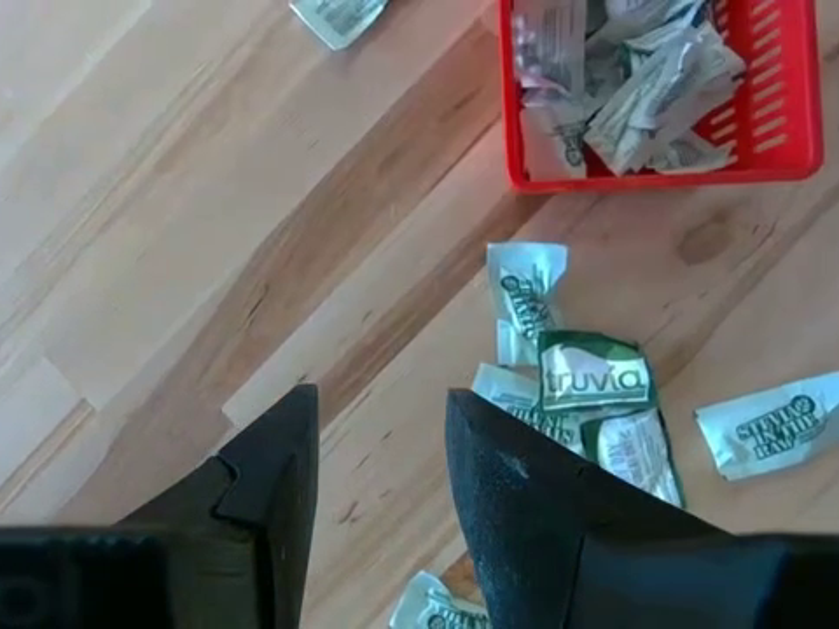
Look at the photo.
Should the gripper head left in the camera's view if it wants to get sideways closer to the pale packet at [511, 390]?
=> no
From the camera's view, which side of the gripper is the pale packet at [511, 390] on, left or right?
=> right
